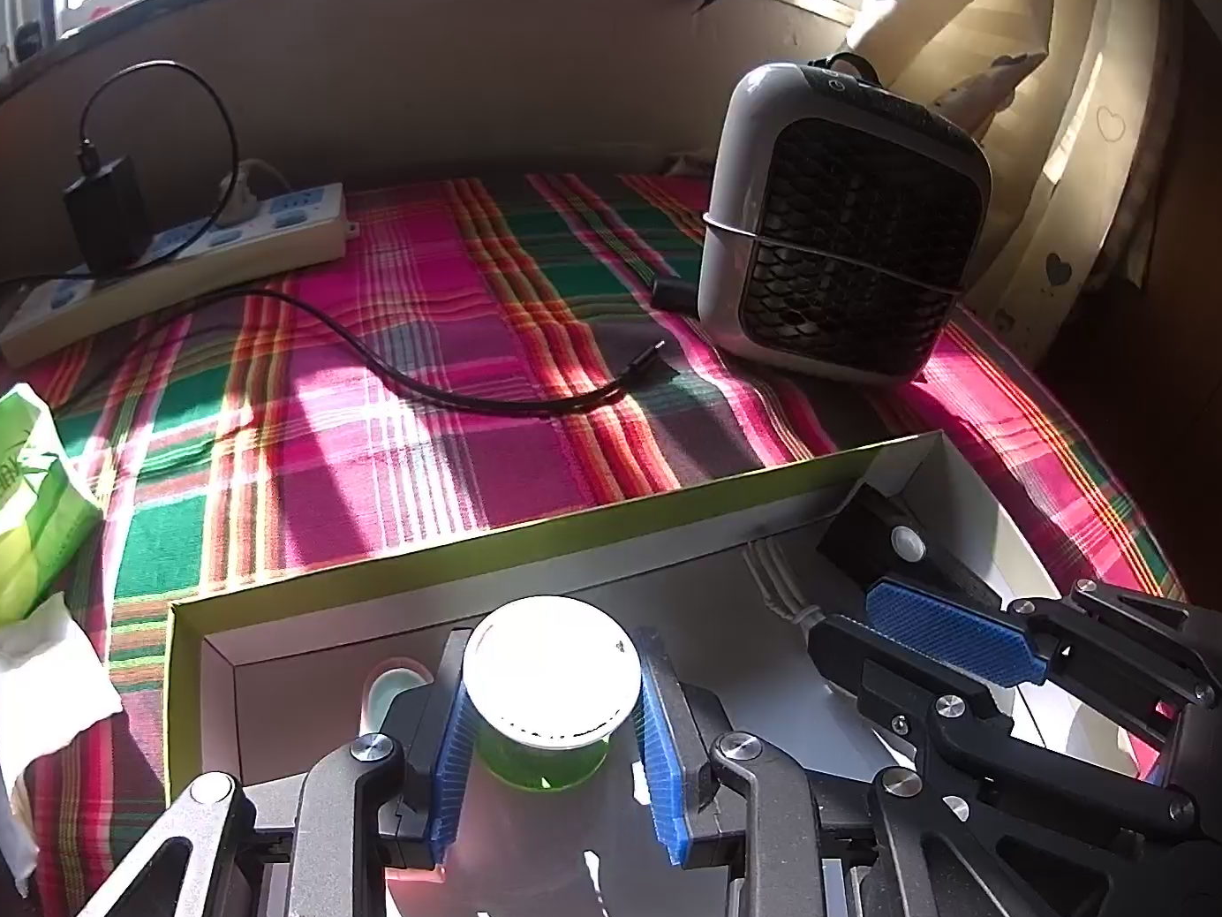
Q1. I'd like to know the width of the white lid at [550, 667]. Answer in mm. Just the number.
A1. 34

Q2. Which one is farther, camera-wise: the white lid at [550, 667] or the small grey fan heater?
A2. small grey fan heater

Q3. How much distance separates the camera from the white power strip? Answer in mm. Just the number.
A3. 250

